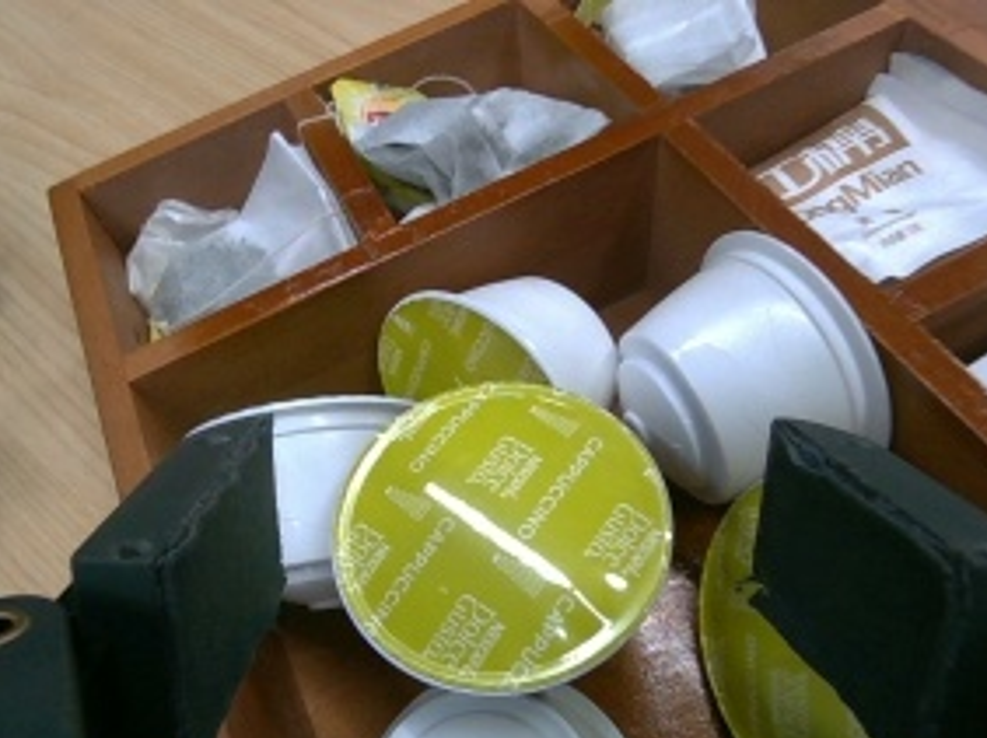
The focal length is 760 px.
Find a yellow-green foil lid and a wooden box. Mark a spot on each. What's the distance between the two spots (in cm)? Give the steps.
Yellow-green foil lid: at (502, 533), depth ≈ 11.7 cm
Wooden box: at (603, 218), depth ≈ 16.8 cm
Offset across the image ≈ 6.7 cm
Depth offset = 16.8 − 11.7 = 5.1 cm
Distance = √(offset across the image² + depth offset²) = √(6.7² + 5.1²) = 8.4 cm
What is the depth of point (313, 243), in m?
0.166
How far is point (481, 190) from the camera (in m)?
0.158
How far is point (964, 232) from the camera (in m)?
0.148
